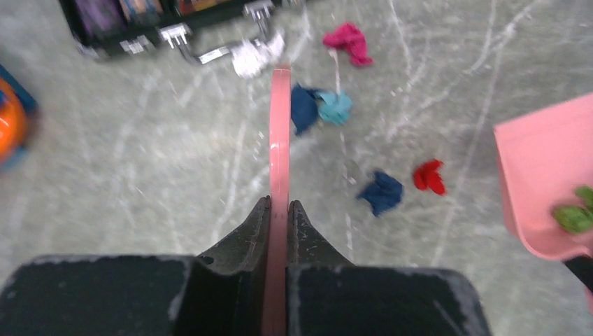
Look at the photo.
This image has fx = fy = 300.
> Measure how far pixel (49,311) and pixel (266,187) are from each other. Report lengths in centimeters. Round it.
35 centimeters
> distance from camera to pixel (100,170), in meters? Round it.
0.36 meters
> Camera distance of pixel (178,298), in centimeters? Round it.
3 centimeters
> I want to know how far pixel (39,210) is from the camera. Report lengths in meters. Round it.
0.36 meters
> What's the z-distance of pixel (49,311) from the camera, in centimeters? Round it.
3 centimeters
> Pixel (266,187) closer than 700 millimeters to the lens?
yep
